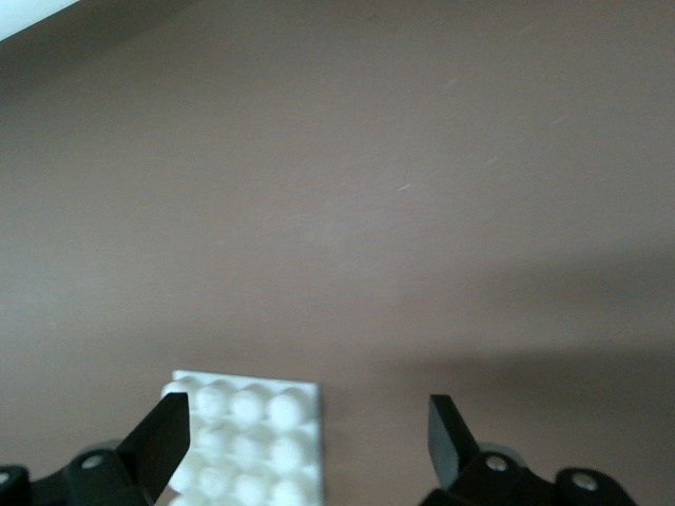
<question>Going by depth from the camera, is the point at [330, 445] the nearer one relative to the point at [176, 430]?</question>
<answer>No</answer>
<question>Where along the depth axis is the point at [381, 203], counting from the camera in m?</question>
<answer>0.279 metres</answer>
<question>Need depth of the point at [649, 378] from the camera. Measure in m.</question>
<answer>0.229 metres</answer>
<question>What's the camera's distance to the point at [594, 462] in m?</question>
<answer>0.240 metres</answer>
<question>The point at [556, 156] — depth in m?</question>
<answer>0.241 metres</answer>
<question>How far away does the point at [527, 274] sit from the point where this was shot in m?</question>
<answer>0.249 metres</answer>
